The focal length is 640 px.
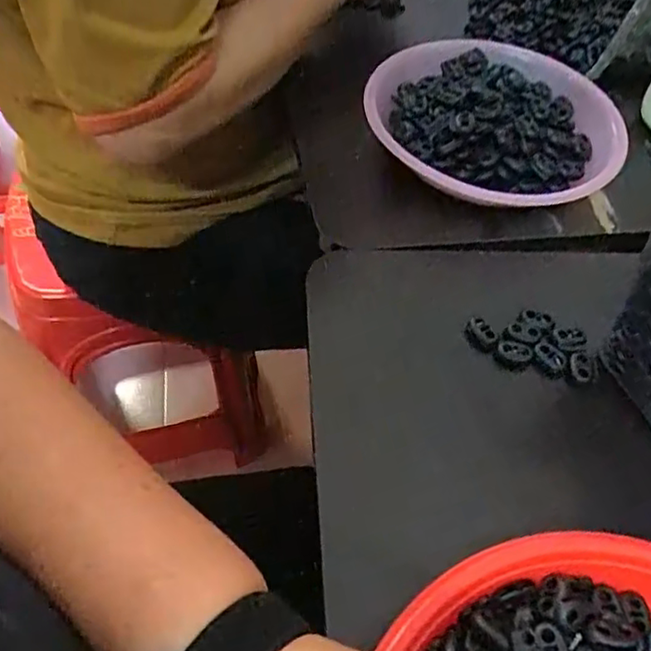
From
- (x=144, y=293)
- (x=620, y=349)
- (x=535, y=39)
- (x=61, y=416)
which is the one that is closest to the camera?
(x=61, y=416)

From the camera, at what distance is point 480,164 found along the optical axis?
1.522 feet

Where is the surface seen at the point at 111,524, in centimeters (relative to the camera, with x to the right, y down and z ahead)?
(-7.6, 7.1, 22.8)

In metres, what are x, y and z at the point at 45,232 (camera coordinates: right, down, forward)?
(-0.279, -0.093, 0.636)

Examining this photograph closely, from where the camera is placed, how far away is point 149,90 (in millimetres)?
433

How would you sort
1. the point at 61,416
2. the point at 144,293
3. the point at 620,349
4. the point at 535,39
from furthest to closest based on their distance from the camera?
the point at 144,293 > the point at 535,39 > the point at 620,349 > the point at 61,416

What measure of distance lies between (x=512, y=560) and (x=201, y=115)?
0.38 meters

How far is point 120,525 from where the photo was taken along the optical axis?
0.747 ft

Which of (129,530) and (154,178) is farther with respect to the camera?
(154,178)

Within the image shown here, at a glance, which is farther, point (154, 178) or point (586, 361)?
point (154, 178)

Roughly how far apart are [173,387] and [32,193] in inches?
26.75

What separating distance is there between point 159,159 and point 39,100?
95 millimetres

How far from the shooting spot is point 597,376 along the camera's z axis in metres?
0.39

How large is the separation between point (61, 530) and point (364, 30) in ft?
1.81

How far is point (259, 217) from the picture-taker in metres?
0.64

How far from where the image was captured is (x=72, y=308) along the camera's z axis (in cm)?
72.8

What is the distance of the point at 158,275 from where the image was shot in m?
0.65

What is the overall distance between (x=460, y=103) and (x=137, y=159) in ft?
0.83

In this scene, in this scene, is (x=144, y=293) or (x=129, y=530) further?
(x=144, y=293)

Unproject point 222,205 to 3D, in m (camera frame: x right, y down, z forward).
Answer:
(-0.099, -0.115, 0.610)

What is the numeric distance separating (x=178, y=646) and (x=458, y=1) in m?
0.73

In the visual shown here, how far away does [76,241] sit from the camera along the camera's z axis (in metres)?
0.62

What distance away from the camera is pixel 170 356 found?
1100 millimetres
